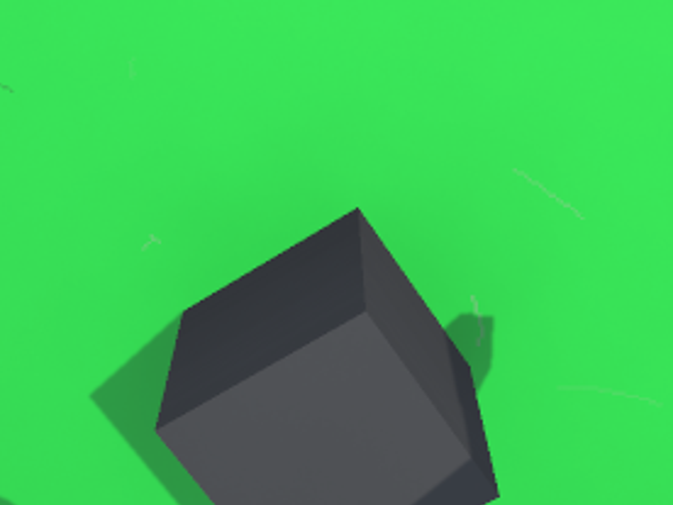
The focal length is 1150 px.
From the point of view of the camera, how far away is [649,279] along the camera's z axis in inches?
7.74

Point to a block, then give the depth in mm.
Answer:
[325, 408], 165 mm

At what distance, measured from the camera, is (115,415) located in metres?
0.208

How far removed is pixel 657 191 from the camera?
0.190 metres

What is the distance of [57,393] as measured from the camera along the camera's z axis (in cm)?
20.6
